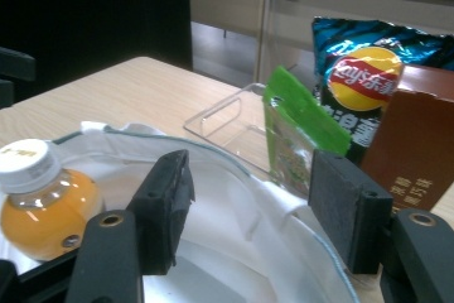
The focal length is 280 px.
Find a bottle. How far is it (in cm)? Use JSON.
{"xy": [53, 201], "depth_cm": 16.6}
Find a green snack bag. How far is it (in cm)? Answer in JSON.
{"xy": [304, 131], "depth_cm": 22.6}
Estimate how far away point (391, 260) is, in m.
0.067
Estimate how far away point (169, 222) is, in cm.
7.4
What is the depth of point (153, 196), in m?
0.073
